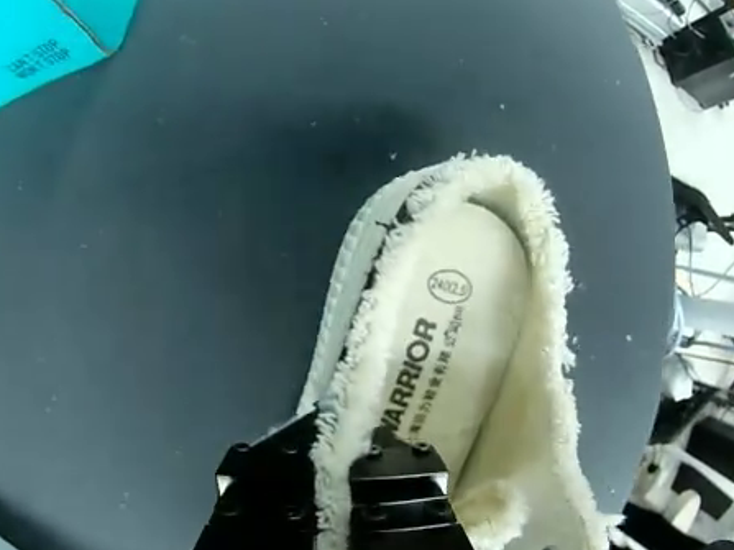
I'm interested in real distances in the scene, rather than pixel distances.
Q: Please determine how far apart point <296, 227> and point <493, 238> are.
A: 8 cm
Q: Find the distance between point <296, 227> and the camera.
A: 15 cm
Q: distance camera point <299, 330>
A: 15 cm
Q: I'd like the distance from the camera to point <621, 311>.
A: 18 cm
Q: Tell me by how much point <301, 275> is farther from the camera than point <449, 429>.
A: 4 cm
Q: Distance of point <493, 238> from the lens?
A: 11 cm
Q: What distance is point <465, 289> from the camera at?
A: 11 cm
